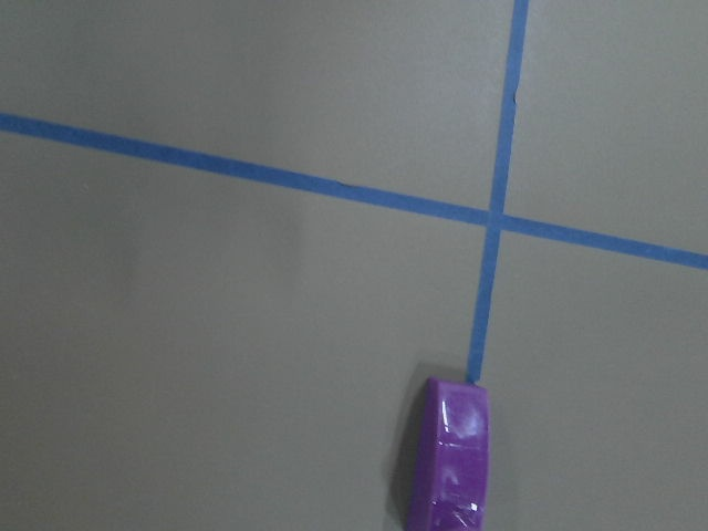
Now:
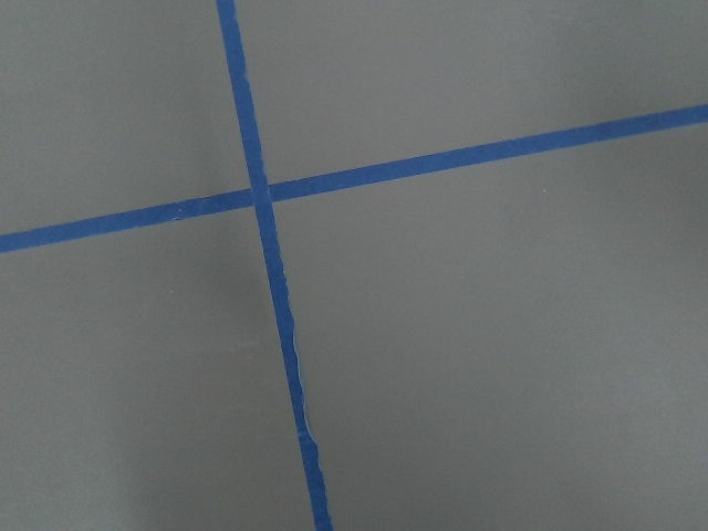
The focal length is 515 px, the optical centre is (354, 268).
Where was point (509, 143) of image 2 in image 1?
[76, 133]
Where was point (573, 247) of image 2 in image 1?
[100, 252]
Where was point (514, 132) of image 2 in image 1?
[87, 126]
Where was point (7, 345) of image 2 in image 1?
out of view
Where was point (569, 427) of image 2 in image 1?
[25, 425]
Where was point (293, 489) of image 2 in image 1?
out of view
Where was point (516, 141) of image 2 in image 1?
[84, 134]
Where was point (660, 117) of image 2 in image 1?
[232, 167]
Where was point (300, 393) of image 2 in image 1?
out of view
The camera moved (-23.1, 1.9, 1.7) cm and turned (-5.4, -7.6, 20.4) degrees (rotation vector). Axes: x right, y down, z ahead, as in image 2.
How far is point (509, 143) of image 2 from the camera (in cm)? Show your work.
In image 1: (76, 133)
Lens distortion: small
Corrected for the turn = (76, 133) rotated by (5.4, 7.6, -20.4) degrees = (117, 182)
Parallax in x = 117 - 509 = -392 px
Pixels from centre = 117 - 354 = -237 px
Depth = (focal length * move right - pixels from centre * move ahead) / parallax = (515 * (-23.1) - (-237) * 1.7) / (-392) = (-11896.5 - (-402.9)) / (-392) = -11493.6 / (-392) = 29.3 cm
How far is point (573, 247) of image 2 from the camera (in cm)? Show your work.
In image 1: (100, 252)
Lens distortion: small
Corrected for the turn = (100, 252) rotated by (5.4, 7.6, -20.4) degrees = (180, 280)
Parallax in x = 180 - 573 = -393 px
Pixels from centre = 180 - 354 = -174 px
Depth = (focal length * move right - pixels from centre * move ahead) / parallax = (515 * (-23.1) - (-174) * 1.7) / (-393) = (-11896.5 - (-295.8)) / (-393) = -11600.7 / (-393) = 29.5 cm
